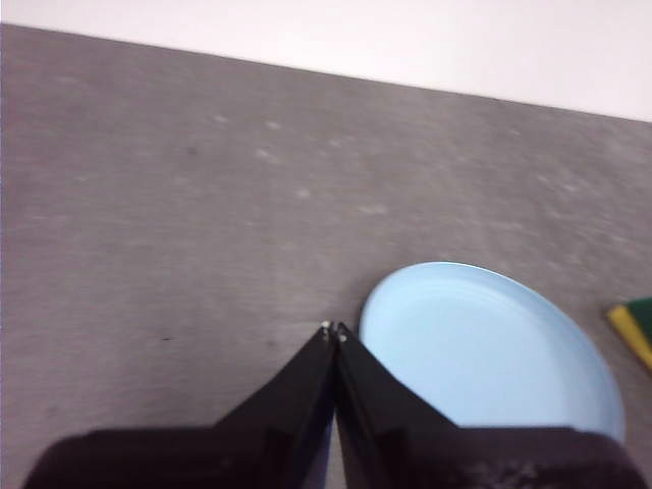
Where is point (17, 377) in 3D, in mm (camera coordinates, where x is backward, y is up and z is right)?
(-281, -80, -191)

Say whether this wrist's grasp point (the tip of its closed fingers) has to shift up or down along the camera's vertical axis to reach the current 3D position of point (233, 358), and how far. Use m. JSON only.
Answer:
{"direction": "down", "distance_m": 0.052}

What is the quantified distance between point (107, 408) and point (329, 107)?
495 millimetres

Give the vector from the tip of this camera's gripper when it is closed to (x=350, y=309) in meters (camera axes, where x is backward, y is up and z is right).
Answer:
(-0.252, -0.026, 0.014)

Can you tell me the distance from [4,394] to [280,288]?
0.193m

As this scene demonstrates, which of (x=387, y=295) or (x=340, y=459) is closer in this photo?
(x=340, y=459)

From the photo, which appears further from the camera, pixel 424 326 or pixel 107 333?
pixel 424 326

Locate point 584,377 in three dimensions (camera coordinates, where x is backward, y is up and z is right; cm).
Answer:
(-36.9, -10.5, 19.9)

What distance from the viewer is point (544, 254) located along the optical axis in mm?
512

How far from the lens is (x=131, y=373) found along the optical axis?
299mm

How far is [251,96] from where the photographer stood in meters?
0.625

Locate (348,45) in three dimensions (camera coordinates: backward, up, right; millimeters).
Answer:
(-722, 311, 24)

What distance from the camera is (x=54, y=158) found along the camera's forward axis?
1.430 feet

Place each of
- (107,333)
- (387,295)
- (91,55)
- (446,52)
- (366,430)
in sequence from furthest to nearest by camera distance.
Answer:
(446,52) > (91,55) > (387,295) > (107,333) > (366,430)

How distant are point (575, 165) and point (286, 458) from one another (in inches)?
29.43

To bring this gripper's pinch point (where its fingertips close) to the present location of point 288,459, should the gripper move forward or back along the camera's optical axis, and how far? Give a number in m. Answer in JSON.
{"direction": "back", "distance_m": 0.063}

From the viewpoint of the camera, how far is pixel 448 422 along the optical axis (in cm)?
8.1

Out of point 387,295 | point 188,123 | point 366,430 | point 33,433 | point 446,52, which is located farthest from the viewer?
point 446,52

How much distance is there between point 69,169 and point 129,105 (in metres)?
0.141

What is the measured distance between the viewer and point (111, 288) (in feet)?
1.126

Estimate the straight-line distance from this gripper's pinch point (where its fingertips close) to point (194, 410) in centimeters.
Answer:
19.7

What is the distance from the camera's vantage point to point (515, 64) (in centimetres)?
79.1

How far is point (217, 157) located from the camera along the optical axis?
1.646 feet

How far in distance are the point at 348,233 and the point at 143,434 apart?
1.325 feet

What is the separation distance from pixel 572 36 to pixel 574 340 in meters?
0.606

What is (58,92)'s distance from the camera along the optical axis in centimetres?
52.2

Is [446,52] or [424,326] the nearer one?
[424,326]
